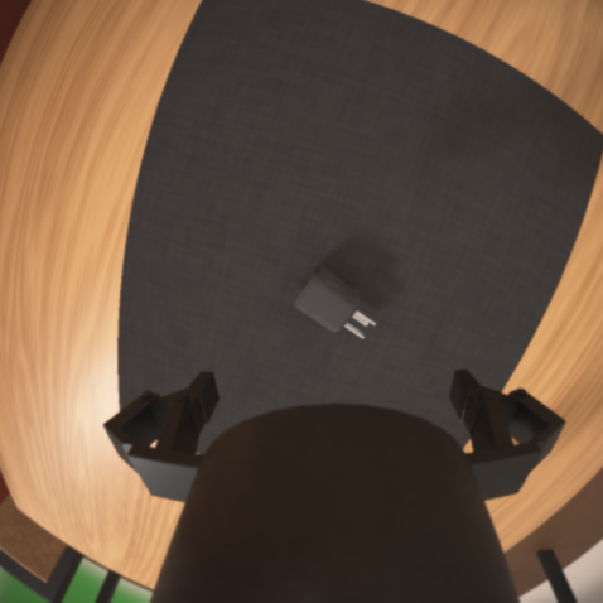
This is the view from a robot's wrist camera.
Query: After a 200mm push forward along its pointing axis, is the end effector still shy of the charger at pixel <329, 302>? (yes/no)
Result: no
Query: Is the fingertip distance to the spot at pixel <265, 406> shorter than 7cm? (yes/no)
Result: no
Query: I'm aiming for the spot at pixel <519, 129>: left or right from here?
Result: right
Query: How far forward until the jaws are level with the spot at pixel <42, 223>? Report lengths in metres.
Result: 0.112
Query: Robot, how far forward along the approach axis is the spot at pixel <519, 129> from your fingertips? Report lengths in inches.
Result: 4.7
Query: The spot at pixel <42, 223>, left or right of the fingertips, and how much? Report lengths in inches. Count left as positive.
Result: +10.9
